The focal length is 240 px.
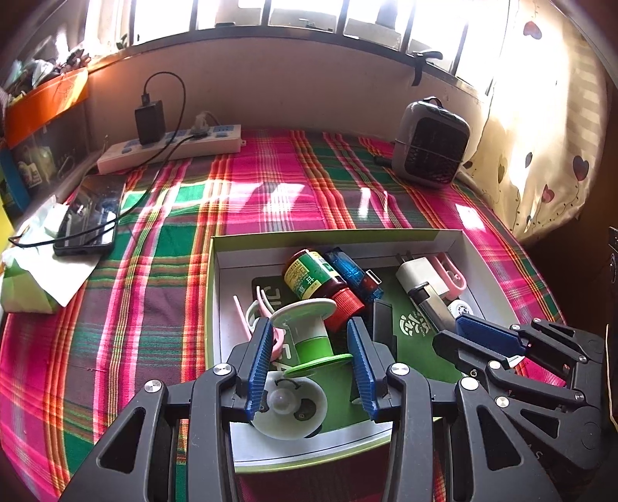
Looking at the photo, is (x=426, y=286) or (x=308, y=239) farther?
(x=308, y=239)

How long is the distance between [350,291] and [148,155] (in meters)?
0.346

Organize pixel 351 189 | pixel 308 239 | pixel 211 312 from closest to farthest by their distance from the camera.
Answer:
pixel 211 312 → pixel 308 239 → pixel 351 189

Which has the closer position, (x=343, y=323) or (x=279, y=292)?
(x=343, y=323)

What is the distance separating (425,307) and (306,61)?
44.4 centimetres

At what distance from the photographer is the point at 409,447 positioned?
1.67 inches

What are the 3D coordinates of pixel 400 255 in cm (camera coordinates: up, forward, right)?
(0.7, 21.1, 8.6)

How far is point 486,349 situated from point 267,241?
0.535 feet

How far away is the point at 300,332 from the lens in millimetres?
108

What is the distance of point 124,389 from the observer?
0.106 m

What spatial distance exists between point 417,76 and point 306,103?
0.245 m

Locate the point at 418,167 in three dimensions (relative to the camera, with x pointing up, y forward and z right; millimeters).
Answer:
(145, 316, 168)

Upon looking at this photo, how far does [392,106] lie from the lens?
40.2cm

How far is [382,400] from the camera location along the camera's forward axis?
6.6 centimetres

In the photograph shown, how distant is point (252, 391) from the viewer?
0.233 ft

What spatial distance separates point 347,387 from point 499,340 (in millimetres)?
108

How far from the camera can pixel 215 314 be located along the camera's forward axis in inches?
5.58

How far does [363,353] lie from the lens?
0.088 metres

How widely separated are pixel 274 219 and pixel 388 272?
11.9 cm

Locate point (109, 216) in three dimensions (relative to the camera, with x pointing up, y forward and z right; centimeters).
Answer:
(4.9, 18.6, -21.5)

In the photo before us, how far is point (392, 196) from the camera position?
0.953ft

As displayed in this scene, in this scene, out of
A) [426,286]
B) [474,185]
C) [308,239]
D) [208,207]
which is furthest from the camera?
[474,185]

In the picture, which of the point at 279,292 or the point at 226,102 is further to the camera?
the point at 226,102
